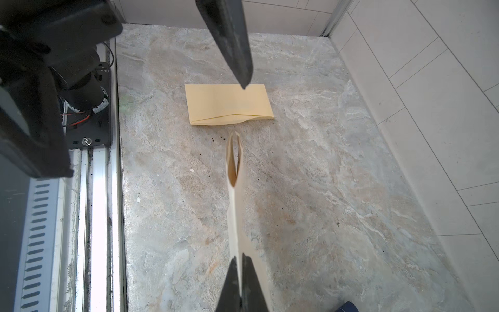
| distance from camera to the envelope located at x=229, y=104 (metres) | 0.451 |
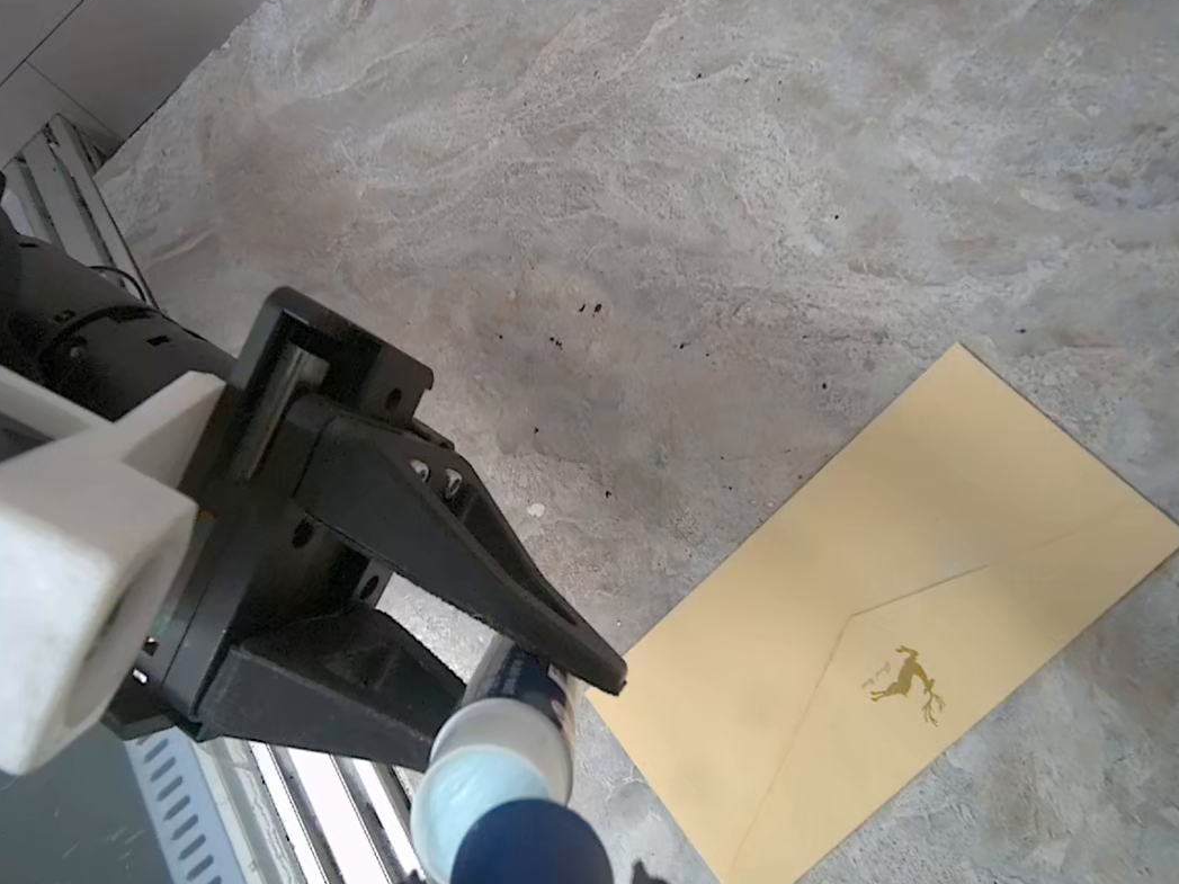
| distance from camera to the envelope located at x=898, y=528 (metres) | 0.323 |
